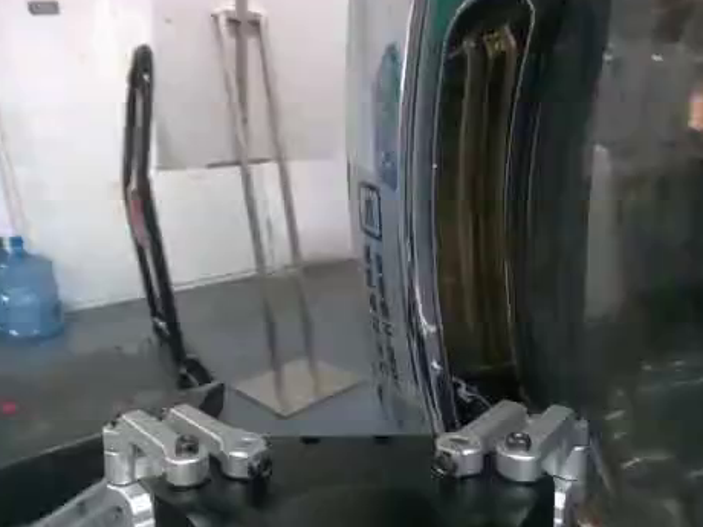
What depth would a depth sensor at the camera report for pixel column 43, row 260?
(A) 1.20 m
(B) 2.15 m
(B)
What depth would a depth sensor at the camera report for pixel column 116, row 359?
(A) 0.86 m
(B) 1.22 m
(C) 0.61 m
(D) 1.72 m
(B)
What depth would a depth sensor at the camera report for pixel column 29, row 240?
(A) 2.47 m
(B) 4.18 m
(A)
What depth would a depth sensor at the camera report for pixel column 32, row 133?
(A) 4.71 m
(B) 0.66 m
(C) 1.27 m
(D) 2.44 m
(D)
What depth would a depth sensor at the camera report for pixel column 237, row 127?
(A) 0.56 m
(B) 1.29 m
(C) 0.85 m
(B)
